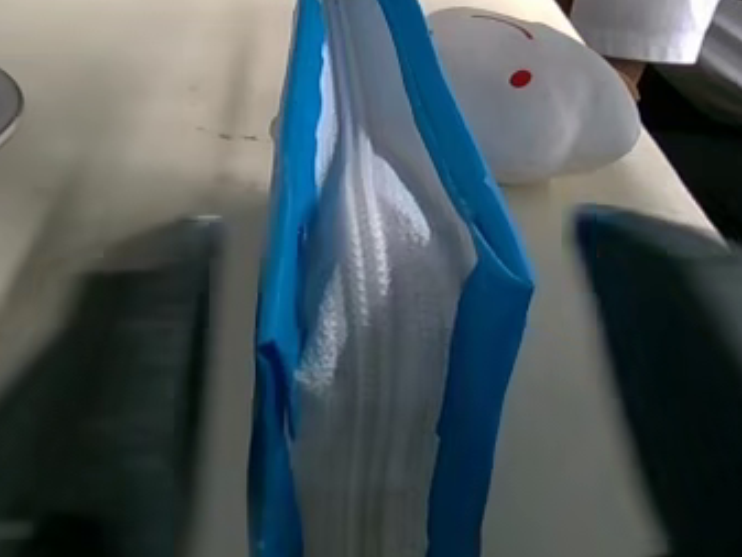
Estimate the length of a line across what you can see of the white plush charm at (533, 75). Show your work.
Physical span ≈ 5.4 cm
Endpoints: (509, 17), (576, 173)
Span in the image = √((576 − 509)² + (173 − 17)²) = 170 px
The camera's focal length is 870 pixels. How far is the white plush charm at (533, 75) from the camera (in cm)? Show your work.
Distance from the camera = focal length × physical span ÷ span in the image = 870 × 5.4 ÷ 170 = 27.6 cm
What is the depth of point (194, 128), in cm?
28.5
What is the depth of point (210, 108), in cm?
30.1
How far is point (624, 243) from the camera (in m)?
0.091
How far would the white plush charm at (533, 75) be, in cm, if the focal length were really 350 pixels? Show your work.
Distance from the camera = focal length × physical span ÷ span in the image = 350 × 5.4 ÷ 170 = 11.1 cm
